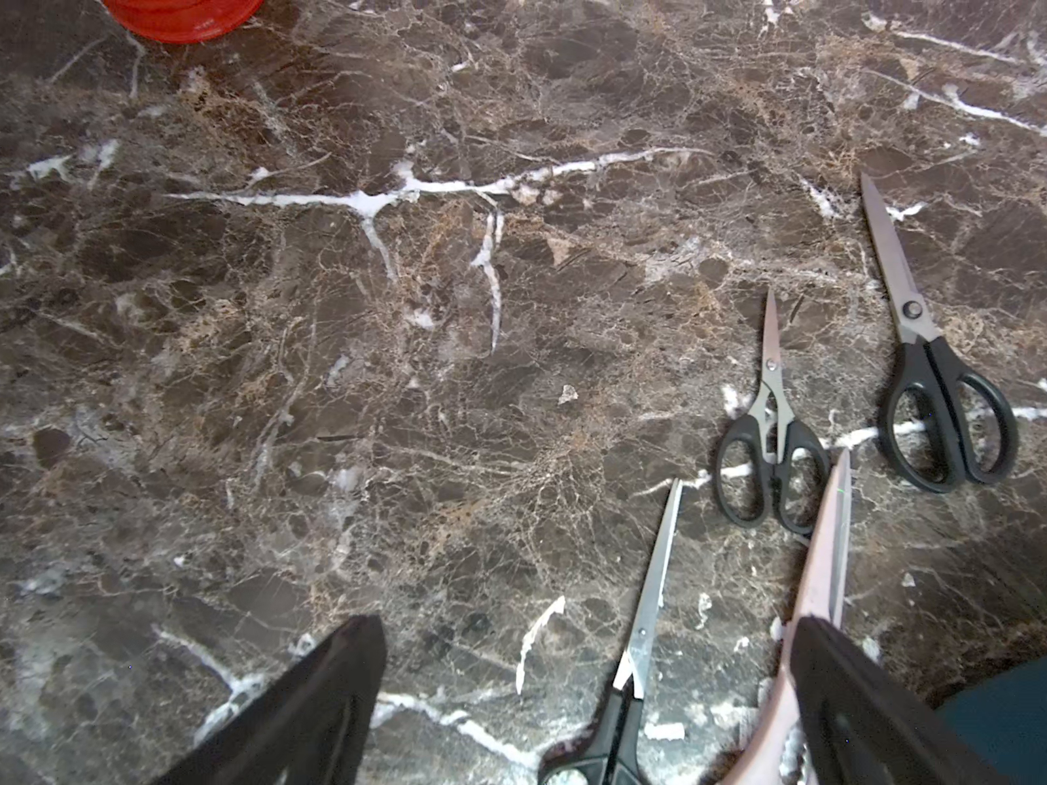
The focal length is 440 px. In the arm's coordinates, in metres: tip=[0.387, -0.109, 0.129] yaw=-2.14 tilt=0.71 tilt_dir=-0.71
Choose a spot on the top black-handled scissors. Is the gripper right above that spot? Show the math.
Top black-handled scissors: at (929, 374)
Spot straight below the gripper: (558, 566)
Error right in the picture ≈ 0.191 m
Error up in the picture ≈ 0.086 m
Picture right, in the arm's axes = (cos(yaw), sin(yaw)) = (cos(-2.14), sin(-2.14)) = (-0.539, -0.842)
Picture up, in the arm's axes = (-sin(yaw), cos(yaw)) = (0.842, -0.539)
Move = error right · picture right + error up · picture up = 0.191 · (-0.539, -0.842) + 0.086 · (0.842, -0.539) = (-0.031, -0.207) m
Target = tip + move = (0.387, -0.109) + (-0.031, -0.207) = (0.356, -0.316) m
Distance to move = √((-0.031)² + (-0.207)²) = 0.209 m
Lined up (within 0.02 m)? 0.209 ≥ 0.02, so no
